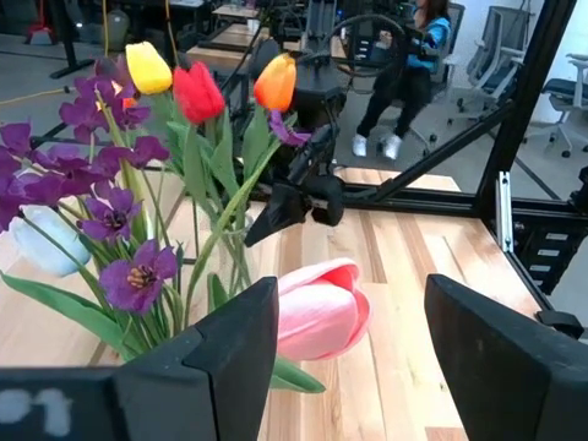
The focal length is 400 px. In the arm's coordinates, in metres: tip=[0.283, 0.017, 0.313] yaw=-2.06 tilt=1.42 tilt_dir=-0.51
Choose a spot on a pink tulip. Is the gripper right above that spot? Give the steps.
Pink tulip: pixel (317, 320)
Where the gripper would land: below the picture
Offset right in the picture ~ -0.008 m
Offset up in the picture ~ 0.019 m
Picture right, in the arm's axes = (cos(yaw), sin(yaw)) = (cos(-2.06), sin(-2.06)) = (-0.470, -0.883)
Picture up, in the arm's axes = (-sin(yaw), cos(yaw)) = (0.883, -0.470)
Move = offset right * picture right + offset up * picture up = -0.008 * (-0.470, -0.883) + 0.019 * (0.883, -0.470) = (0.021, -0.002) m
Target = tip + move = (0.283, 0.017) + (0.021, -0.002) = (0.304, 0.015) m
Distance to move = sqrt(0.021**2 + (-0.002)**2) = 0.021 m
Lined up (within 0.02 m)? 0.021 >= 0.02, so no
